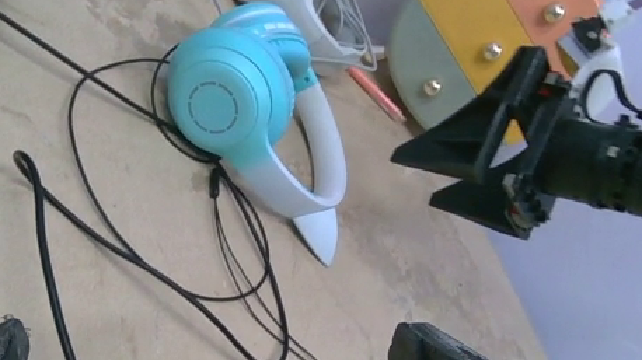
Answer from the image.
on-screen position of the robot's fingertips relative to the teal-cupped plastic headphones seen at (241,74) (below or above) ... below
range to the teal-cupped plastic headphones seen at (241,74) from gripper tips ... 0.26 m
